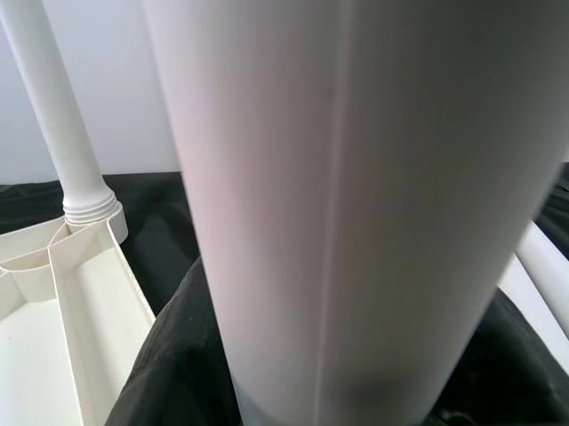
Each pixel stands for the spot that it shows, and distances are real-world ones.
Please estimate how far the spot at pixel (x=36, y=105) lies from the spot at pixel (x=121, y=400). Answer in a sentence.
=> I'd say 43.3 cm.
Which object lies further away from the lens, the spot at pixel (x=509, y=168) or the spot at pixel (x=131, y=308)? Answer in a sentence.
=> The spot at pixel (x=131, y=308) is further.
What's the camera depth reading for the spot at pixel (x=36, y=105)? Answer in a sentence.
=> The camera is 38.7 cm from the spot at pixel (x=36, y=105).
